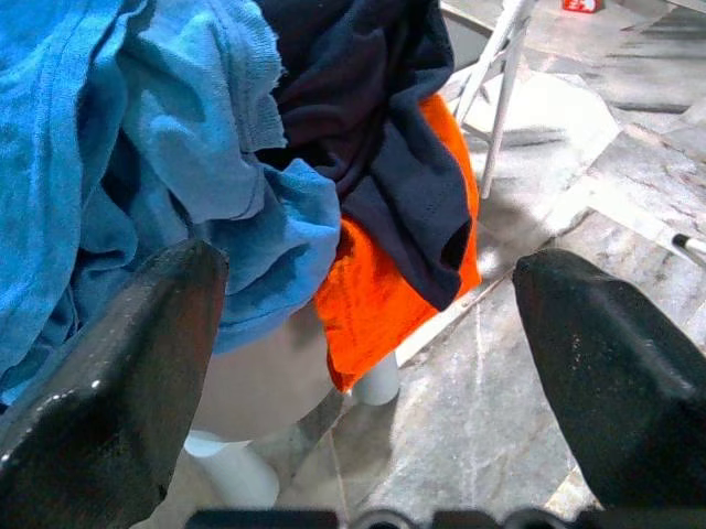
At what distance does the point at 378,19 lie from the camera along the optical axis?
214 mm

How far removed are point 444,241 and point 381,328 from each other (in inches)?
3.09

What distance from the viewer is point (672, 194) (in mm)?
1054

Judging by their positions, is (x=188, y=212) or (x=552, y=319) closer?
(x=552, y=319)

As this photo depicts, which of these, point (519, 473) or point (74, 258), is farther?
point (519, 473)

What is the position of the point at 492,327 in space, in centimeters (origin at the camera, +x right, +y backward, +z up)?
(26.2, -84.6, -12.9)

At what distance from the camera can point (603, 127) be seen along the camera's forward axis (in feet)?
3.954

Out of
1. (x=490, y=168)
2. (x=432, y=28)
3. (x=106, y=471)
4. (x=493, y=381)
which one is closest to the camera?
(x=106, y=471)

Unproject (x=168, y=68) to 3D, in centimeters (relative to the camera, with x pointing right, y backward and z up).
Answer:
(-5.6, -13.4, 5.8)

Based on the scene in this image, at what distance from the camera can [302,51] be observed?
7.75 inches

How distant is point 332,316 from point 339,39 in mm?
130

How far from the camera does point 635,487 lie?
0.065m

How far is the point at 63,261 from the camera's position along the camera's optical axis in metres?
0.141

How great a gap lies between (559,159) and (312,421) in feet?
2.899

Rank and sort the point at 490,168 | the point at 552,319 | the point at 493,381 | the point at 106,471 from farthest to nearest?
the point at 490,168, the point at 493,381, the point at 552,319, the point at 106,471

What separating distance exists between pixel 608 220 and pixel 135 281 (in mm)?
1120

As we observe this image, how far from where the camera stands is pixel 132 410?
62 mm

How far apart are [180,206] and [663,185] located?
4.034ft

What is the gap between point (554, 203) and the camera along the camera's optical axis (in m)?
1.041

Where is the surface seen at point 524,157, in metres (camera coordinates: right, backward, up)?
(0.435, -1.137, 0.264)

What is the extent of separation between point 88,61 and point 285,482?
68.9 cm

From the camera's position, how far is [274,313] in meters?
0.199
